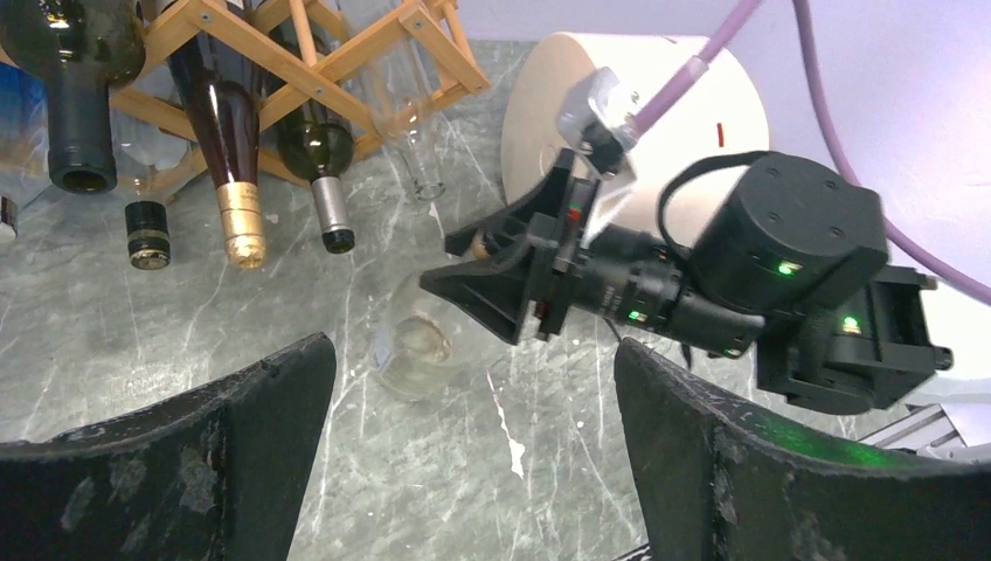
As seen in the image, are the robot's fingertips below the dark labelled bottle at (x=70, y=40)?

yes

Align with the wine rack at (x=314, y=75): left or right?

left

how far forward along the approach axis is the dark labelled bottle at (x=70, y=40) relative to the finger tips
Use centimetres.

roughly 21.1 centimetres

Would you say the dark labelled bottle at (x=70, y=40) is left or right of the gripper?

left

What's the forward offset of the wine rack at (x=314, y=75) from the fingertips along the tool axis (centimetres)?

roughly 31.8 centimetres

